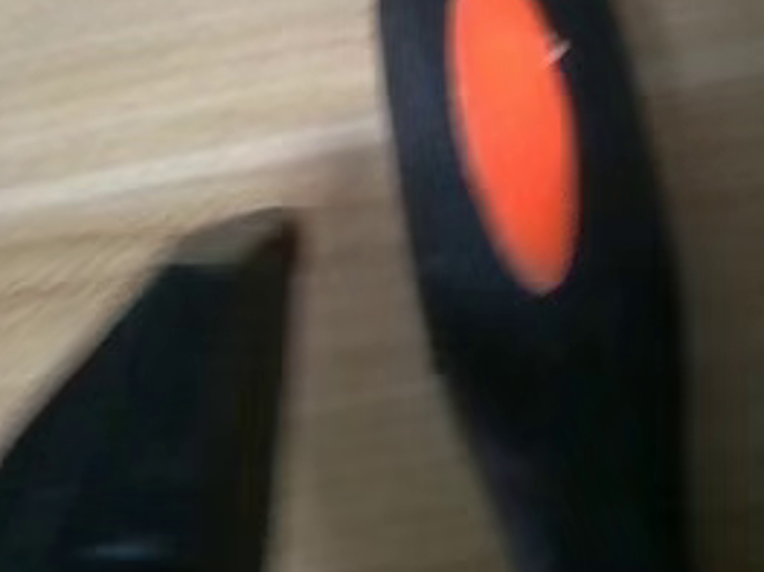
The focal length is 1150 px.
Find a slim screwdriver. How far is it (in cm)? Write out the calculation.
Pixel: (524, 201)
Edge pixels: (435, 357), (677, 307)
Size in the image = √((677 - 435)² + (357 - 307)²) = 247 px
Real size ≈ 2.2 cm
Depth = focal length · real size / size in the image = 1150 · 2.2 / 247 = 10.2 cm
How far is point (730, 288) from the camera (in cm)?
11.4
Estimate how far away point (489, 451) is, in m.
0.097
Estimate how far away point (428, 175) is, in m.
0.105
